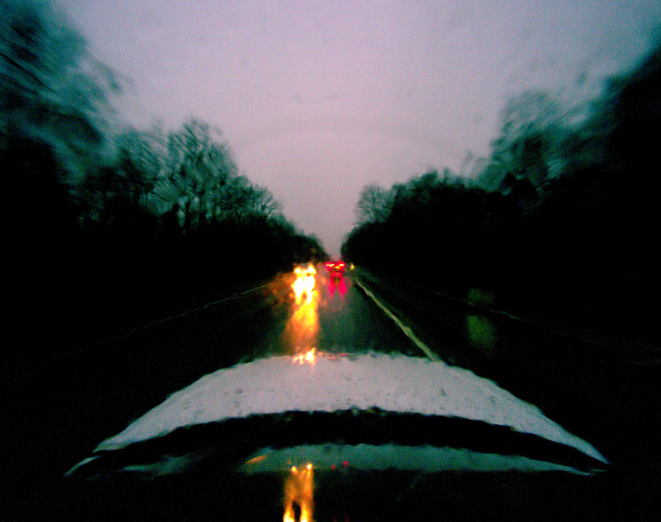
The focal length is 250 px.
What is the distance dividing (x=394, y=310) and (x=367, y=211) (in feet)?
132

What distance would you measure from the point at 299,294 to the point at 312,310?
4024 mm

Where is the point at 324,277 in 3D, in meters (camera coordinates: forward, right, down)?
(25.45, -1.09, 1.88)

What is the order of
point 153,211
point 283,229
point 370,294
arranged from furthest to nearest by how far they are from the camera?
point 283,229 > point 153,211 > point 370,294

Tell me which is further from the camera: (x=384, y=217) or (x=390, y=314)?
(x=384, y=217)

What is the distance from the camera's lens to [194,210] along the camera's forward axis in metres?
25.2

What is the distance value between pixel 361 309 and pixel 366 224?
42269mm

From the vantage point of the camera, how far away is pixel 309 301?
9.24 metres

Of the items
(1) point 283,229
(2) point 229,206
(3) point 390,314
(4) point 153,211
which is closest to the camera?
(3) point 390,314

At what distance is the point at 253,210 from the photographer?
95.0ft

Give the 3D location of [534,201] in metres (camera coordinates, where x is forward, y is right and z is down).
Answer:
(12.00, 9.68, -2.76)

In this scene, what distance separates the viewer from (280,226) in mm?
44980

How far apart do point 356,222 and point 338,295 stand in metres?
25.9

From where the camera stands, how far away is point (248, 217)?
2526cm

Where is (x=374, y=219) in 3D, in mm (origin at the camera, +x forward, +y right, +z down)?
(47969, 7572, -7608)

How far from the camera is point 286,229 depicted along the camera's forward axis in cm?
4578

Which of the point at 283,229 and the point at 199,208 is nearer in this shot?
the point at 199,208

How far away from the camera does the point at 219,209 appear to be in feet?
98.0

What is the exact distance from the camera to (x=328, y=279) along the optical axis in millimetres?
25541

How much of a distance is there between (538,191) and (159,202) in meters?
18.3

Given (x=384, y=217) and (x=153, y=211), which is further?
(x=384, y=217)

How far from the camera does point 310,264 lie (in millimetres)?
28420

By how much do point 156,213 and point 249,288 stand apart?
266 inches
